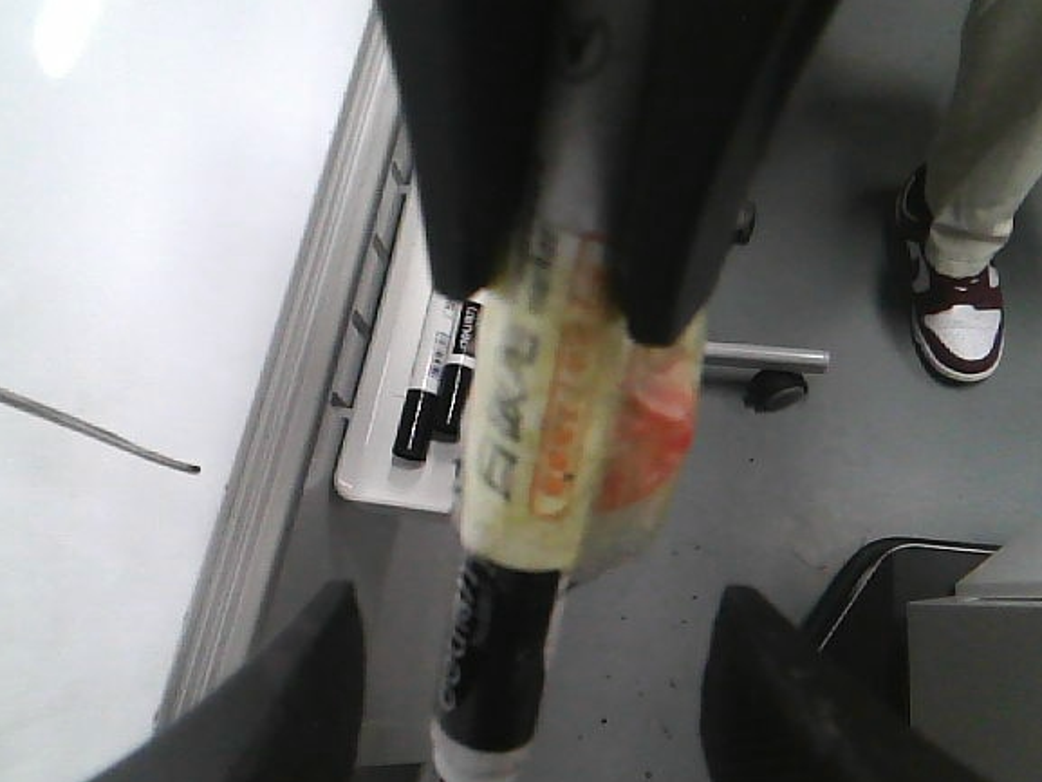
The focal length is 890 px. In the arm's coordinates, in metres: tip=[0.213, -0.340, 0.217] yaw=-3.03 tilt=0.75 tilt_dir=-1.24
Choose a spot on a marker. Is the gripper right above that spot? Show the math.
Marker: at (501, 667)
Going straight down, the gripper lands at: (532, 646)
Gap right in the picture ≈ -0.003 m
Gap up in the picture ≈ -0.003 m
Picture right, in the arm's axes = (cos(yaw), sin(yaw)) = (cos(-3.03), sin(-3.03)) = (-0.994, -0.111)
Picture up, in the arm's axes = (-sin(yaw), cos(yaw)) = (0.111, -0.994)
Move = gap right · picture right + gap up · picture up = -0.003 · (-0.994, -0.111) + (-0.003) · (0.111, -0.994) = (0.003, 0.003) m
New position = tip + move = (0.213, -0.340) + (0.003, 0.003) = (0.216, -0.337) m
Length of the move = √(0.003² + 0.003²) = 0.004 m
Lined up (within 0.02 m)? 0.004 < 0.02, so yes
